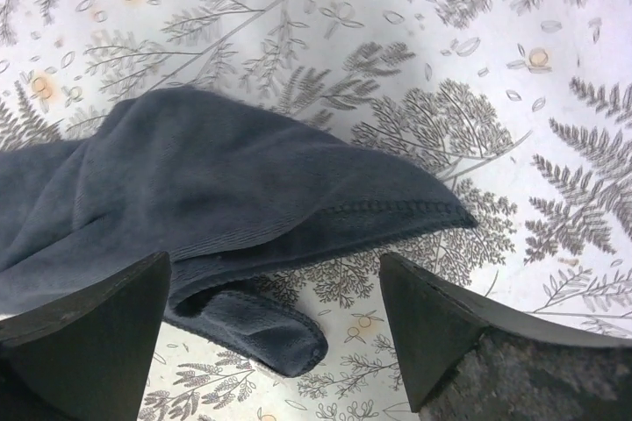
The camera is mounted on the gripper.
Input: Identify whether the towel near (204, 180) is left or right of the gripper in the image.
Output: left
